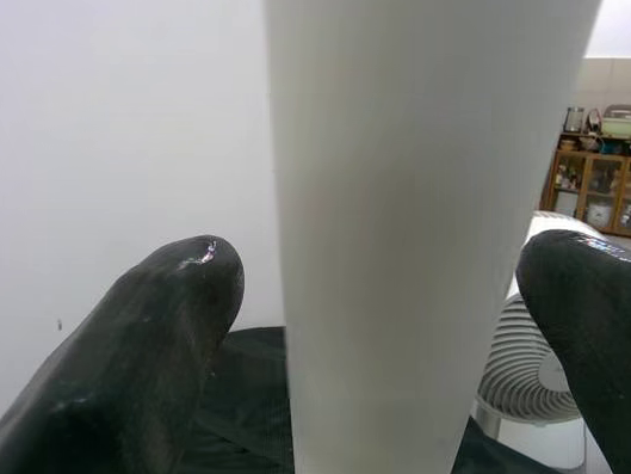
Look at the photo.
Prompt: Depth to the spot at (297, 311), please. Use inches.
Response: 3.2

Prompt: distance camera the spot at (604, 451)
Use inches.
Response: 3.0

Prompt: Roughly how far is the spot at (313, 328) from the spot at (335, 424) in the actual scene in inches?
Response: 1.0

